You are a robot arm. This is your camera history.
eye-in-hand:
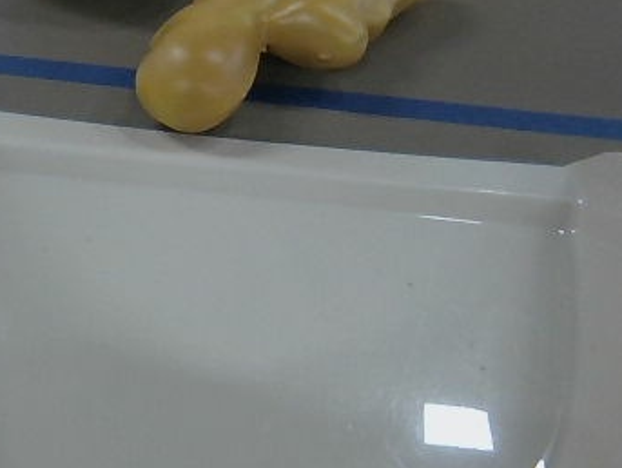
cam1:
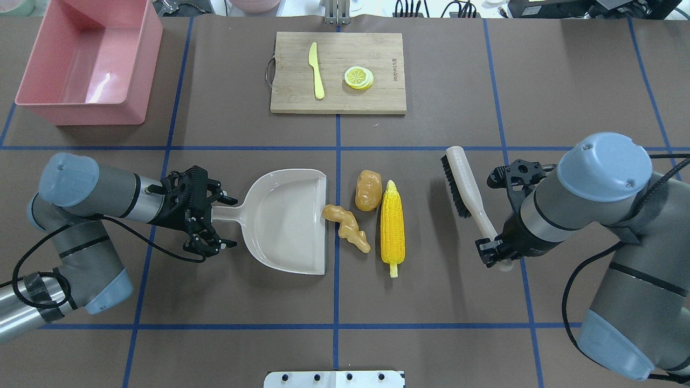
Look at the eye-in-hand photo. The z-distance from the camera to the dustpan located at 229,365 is 23.5 centimeters.
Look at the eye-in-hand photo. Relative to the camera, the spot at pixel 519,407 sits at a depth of 24.0 centimeters.
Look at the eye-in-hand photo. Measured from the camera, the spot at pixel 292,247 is 26.2 centimeters away.
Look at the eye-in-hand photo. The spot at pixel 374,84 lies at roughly 31.4 centimeters from the camera.
